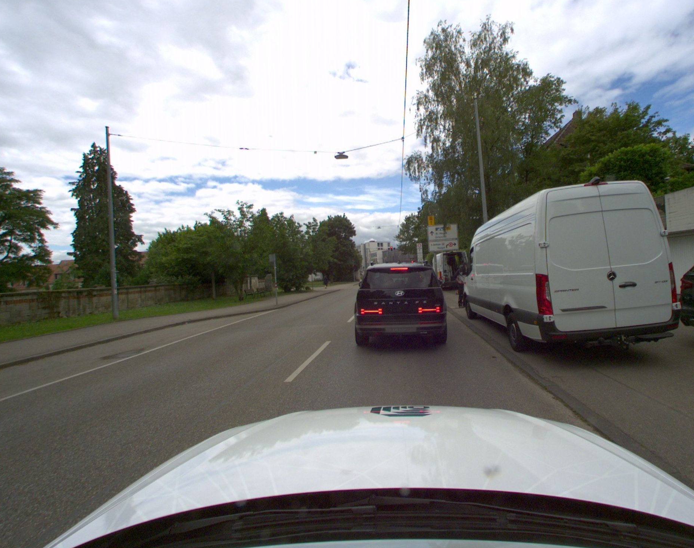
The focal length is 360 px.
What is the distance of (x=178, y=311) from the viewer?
19.9 meters

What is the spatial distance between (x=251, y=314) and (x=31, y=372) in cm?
985

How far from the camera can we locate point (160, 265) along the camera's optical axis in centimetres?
3069

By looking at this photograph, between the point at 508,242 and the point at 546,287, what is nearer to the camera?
the point at 546,287

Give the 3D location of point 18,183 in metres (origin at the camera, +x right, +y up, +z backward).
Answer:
(-35.56, 9.84, -45.07)

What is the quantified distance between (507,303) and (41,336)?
1444cm

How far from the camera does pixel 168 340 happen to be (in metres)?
11.4

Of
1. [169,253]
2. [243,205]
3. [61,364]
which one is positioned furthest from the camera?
[169,253]

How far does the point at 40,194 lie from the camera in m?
46.7

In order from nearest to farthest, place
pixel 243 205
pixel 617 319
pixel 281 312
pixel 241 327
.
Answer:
pixel 617 319 < pixel 241 327 < pixel 281 312 < pixel 243 205

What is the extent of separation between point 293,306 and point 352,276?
2137 inches

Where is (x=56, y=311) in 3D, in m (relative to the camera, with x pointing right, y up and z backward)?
(-12.76, -1.66, -18.15)

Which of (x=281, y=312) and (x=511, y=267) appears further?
(x=281, y=312)

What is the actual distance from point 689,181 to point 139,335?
20309 mm

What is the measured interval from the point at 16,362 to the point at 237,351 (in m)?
5.28

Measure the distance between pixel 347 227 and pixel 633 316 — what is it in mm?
57952

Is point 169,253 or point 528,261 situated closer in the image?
point 528,261

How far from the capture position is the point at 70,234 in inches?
1945

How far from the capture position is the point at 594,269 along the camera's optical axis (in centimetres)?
459

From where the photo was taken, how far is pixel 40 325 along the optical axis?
16.4m

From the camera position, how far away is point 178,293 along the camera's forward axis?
28298 mm

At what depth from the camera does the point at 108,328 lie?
14529mm

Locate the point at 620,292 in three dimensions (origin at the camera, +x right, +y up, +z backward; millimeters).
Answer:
(3793, -250, -4529)
